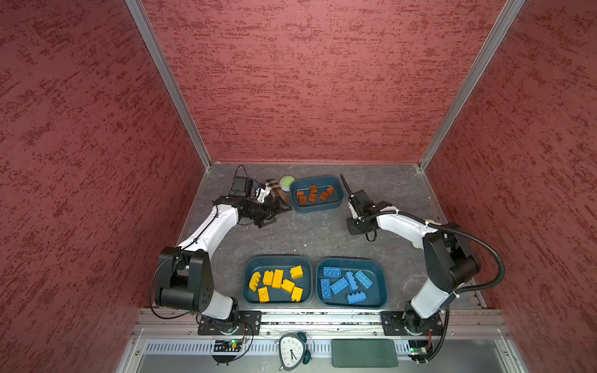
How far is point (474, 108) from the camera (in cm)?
92.4
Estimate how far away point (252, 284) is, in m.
0.805
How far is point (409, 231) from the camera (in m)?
0.567
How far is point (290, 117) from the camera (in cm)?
106.0
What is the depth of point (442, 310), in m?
0.589
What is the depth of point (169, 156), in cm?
93.9
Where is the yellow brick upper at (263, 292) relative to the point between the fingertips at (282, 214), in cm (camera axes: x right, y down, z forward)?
-6.5, 27.4, -5.3
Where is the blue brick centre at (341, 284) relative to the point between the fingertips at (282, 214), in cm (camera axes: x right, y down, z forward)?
21.9, 25.0, -4.0
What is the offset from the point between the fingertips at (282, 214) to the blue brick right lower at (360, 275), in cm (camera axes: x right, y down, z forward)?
29.5, 23.1, -0.6
